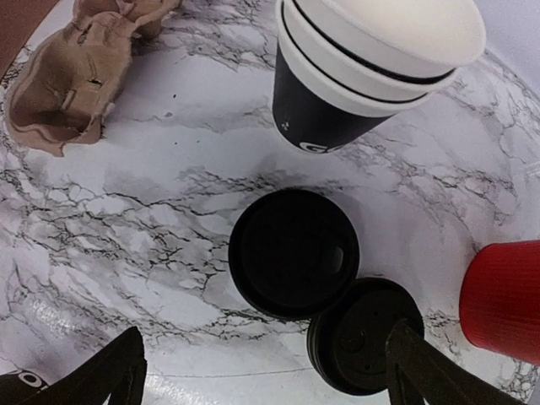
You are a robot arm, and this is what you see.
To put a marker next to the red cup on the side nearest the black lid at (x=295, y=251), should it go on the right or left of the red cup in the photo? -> Left.
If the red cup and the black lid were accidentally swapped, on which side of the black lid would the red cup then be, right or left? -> Left.
